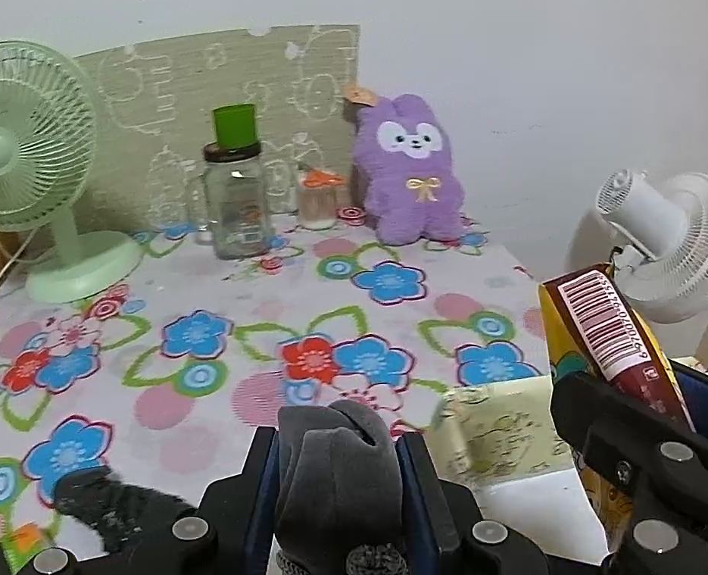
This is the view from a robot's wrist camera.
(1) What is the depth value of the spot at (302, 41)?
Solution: approximately 58.9 centimeters
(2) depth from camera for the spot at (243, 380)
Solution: approximately 38.7 centimeters
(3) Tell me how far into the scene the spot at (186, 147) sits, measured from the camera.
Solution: approximately 62.8 centimeters
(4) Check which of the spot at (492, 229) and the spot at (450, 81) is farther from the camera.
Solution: the spot at (492, 229)
